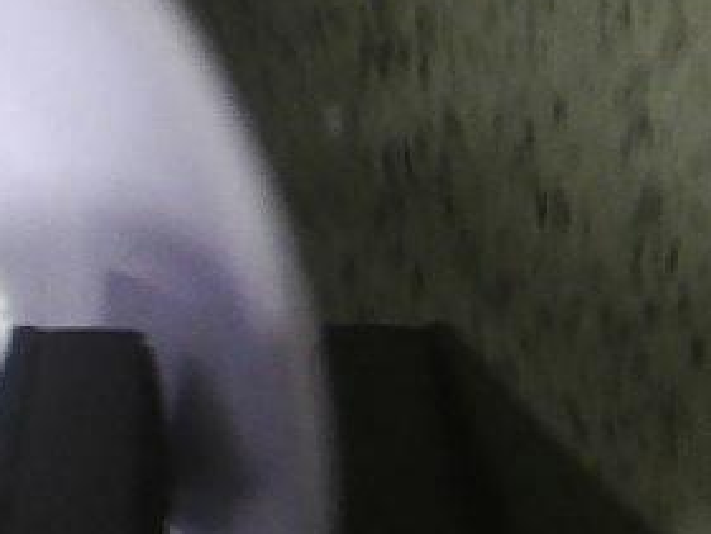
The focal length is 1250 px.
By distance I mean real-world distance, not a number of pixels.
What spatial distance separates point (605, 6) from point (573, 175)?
0.020 metres

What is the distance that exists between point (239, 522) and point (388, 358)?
1.7 centimetres

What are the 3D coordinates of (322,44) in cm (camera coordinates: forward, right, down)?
(14.2, -0.4, -2.5)

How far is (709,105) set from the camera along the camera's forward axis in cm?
15.1

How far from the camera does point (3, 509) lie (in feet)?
0.264

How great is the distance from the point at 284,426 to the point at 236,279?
19mm

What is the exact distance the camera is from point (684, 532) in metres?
0.158

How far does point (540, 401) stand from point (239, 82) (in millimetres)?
51

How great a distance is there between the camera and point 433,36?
0.144 m

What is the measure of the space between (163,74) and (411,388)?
1.75 inches

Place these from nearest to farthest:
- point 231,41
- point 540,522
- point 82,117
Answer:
point 540,522 < point 82,117 < point 231,41

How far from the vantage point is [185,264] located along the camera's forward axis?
0.110m

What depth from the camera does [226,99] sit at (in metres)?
0.141

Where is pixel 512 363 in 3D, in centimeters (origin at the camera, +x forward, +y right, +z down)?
(15.1, 1.8, 1.1)

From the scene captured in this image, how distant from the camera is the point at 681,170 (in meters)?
0.152

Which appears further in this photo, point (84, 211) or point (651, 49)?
point (651, 49)

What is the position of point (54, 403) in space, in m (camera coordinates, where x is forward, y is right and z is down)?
(0.091, -0.022, 0.010)

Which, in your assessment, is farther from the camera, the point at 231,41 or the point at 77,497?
the point at 231,41

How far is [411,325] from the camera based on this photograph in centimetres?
14.7

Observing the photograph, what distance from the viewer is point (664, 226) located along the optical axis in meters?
0.153

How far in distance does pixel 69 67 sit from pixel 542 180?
0.062 metres

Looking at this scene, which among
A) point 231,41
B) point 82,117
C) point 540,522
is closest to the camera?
point 540,522
